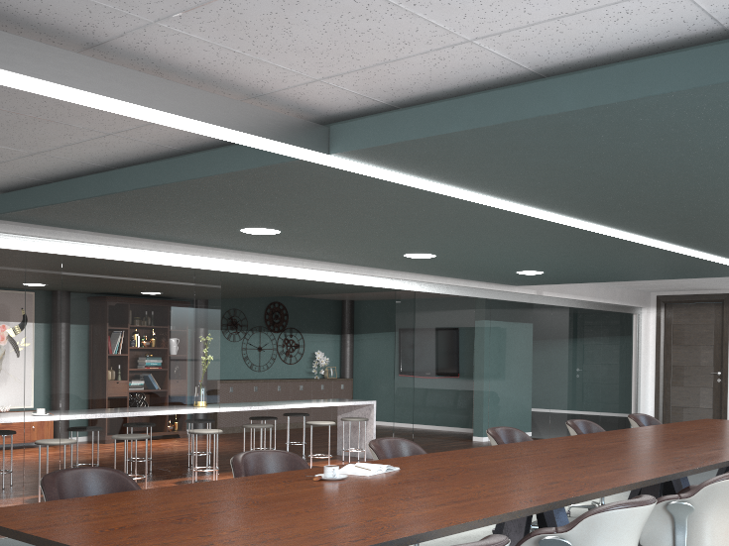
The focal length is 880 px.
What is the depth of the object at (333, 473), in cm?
392.0
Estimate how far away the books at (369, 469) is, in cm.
418.1
